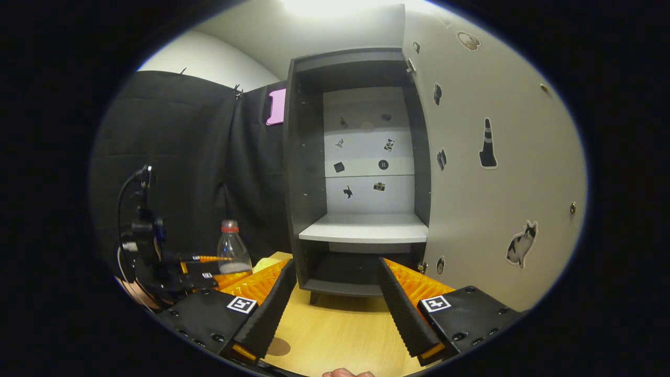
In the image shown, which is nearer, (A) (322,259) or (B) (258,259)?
(A) (322,259)

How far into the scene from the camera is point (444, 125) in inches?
9.57

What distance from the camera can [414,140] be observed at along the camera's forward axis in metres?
0.55

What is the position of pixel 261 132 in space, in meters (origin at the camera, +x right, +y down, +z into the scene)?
(-0.381, -0.349, 0.747)

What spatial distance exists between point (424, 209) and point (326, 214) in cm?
38.4

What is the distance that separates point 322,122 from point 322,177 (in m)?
0.27

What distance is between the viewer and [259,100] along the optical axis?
739 mm

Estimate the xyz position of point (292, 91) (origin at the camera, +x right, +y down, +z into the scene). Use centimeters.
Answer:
(-12.9, -33.9, 40.4)

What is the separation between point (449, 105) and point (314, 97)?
1.699 ft

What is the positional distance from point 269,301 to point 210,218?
968 millimetres

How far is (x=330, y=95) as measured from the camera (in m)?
0.65

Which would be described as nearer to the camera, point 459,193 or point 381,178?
point 459,193

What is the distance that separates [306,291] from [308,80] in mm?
907

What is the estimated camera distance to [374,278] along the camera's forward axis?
487 mm

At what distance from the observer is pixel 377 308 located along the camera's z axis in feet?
1.37

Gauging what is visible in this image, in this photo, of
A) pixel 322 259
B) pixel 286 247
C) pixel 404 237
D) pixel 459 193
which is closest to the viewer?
pixel 459 193

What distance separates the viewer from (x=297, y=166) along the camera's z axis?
464 millimetres

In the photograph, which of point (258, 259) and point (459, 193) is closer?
point (459, 193)

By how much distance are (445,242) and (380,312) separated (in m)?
0.36

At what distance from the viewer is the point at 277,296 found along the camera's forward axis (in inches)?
3.42

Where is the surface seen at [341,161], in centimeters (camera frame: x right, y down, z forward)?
(2.0, -14.4, 67.5)

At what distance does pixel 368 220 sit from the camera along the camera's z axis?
0.57m

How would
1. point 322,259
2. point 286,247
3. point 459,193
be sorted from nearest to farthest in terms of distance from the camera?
point 459,193 < point 322,259 < point 286,247
